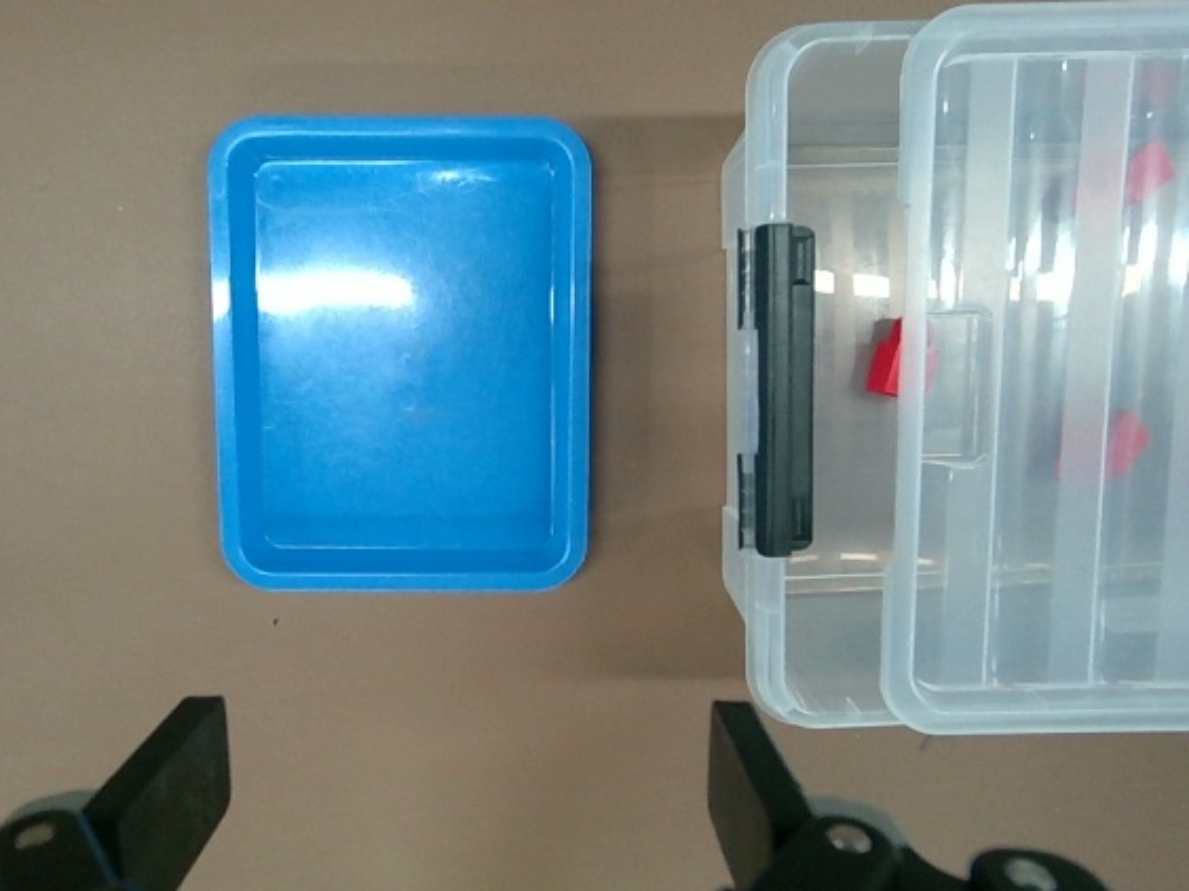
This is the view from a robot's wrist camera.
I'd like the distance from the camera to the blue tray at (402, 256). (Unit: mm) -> 594
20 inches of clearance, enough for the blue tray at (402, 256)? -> yes
